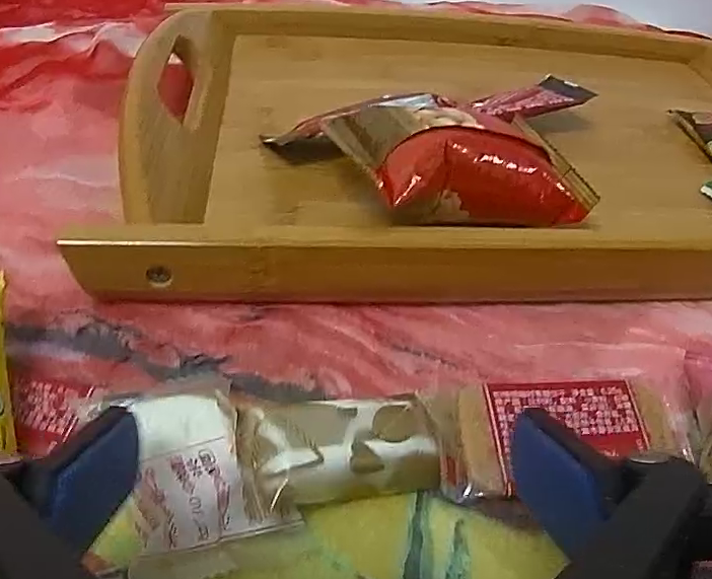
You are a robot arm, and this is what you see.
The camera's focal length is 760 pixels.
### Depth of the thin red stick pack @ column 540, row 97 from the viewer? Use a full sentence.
The depth of the thin red stick pack @ column 540, row 97 is 33.7 cm.

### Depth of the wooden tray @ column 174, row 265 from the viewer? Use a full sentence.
The depth of the wooden tray @ column 174, row 265 is 22.9 cm.

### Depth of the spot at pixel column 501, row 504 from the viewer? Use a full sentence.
The depth of the spot at pixel column 501, row 504 is 19.4 cm.

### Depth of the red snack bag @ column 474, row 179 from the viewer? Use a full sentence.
The depth of the red snack bag @ column 474, row 179 is 24.9 cm.

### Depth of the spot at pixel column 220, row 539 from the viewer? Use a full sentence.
The depth of the spot at pixel column 220, row 539 is 17.0 cm.

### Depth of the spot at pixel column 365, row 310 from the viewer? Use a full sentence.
The depth of the spot at pixel column 365, row 310 is 24.5 cm.

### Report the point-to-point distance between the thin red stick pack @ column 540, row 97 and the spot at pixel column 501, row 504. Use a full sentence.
The thin red stick pack @ column 540, row 97 and the spot at pixel column 501, row 504 sit about 21.0 cm from each other.

